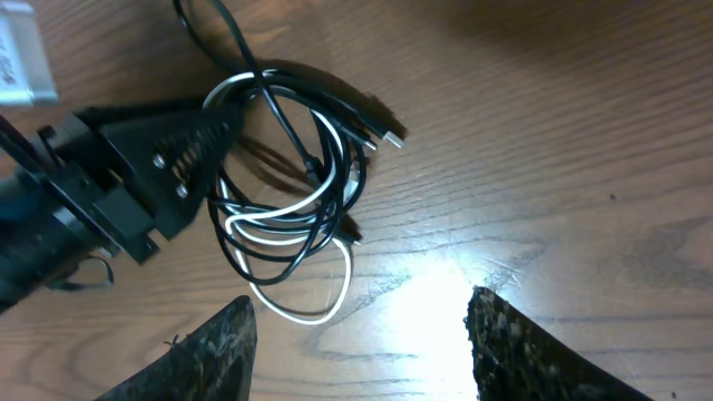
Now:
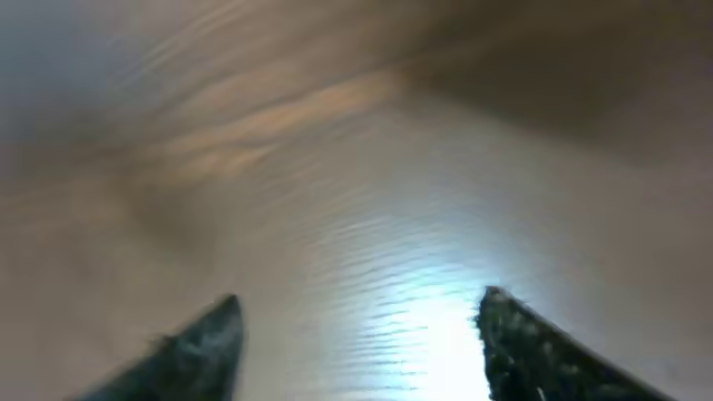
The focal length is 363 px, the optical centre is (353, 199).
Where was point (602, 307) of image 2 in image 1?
[556, 148]
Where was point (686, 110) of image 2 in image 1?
out of view
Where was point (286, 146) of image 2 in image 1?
[293, 26]
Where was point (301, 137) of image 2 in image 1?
[306, 17]
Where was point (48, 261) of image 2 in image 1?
hidden
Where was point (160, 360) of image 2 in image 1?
on the gripper
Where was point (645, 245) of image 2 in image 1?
[591, 90]
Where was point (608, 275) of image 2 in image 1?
[562, 119]
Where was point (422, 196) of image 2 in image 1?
[411, 62]
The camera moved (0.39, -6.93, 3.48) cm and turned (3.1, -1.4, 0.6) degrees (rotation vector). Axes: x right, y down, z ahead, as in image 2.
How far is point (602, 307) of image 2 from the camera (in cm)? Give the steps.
In image 1: (556, 148)
Lens distortion: small
Without the rotation = (556, 148) rotated by (-3.1, 1.4, -0.6) degrees = (566, 165)
Parallax in y = 165 - 307 = -142 px
Pixels from centre = 165 - 199 = -34 px
Depth = (focal length * move down - pixels from centre * move ahead) / parallax = (363 * (-6.93) - (-34) * 3.48) / (-142) = (-2515.59 - (-118.32)) / (-142) = -2397.27 / (-142) = 16.9 cm
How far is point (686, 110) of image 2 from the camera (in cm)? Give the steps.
In image 1: out of view, so can't triangulate
Depth: about 14.4 cm
